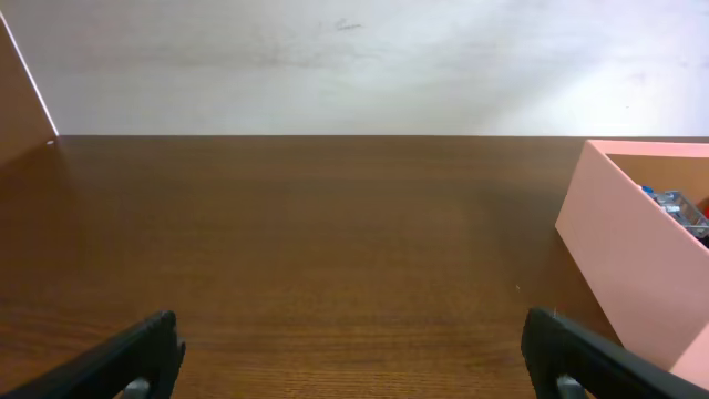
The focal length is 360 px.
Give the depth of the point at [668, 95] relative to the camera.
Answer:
559 mm.
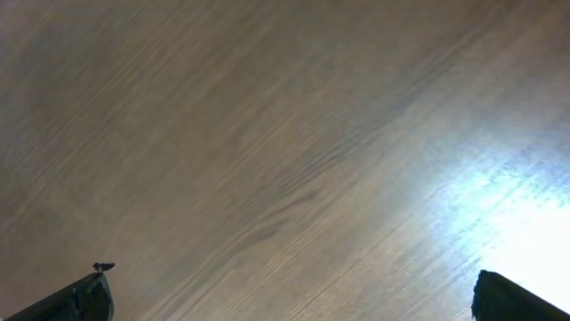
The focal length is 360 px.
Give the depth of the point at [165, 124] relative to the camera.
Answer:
323 mm.
